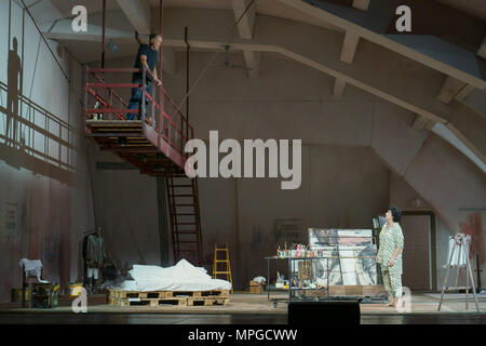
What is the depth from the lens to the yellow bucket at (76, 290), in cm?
1564.1
